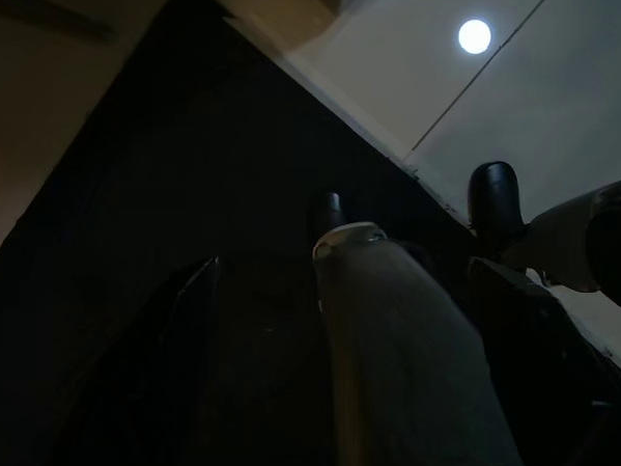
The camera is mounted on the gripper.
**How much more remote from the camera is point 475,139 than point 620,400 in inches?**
21.3 inches

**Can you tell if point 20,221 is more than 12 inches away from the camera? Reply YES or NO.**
YES

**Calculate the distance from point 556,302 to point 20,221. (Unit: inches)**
30.4 inches

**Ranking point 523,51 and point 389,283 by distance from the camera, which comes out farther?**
Point 523,51

